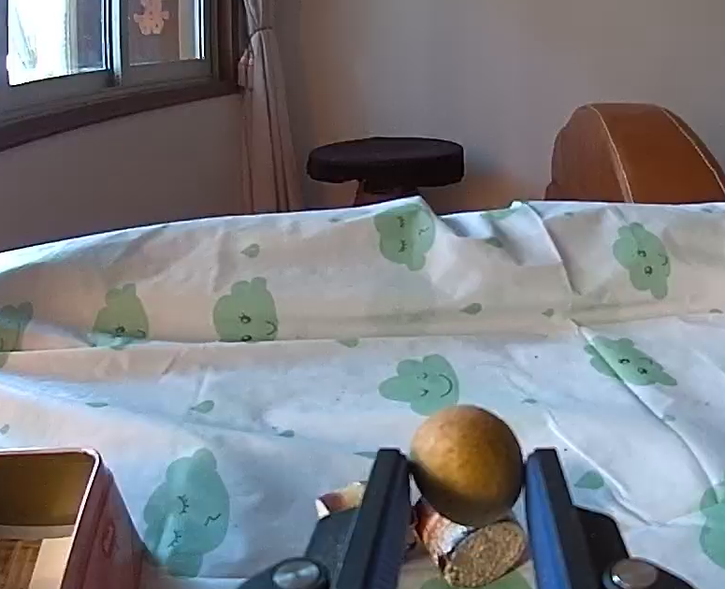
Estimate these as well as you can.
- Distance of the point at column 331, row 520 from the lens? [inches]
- 3.8 in
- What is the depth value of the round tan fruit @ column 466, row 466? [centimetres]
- 10.9 cm
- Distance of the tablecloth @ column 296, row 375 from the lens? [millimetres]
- 331 mm
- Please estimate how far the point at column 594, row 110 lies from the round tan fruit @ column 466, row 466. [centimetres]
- 151.0 cm
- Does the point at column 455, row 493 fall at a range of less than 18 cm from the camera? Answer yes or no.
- yes
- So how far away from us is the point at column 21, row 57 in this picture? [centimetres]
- 127.8 cm
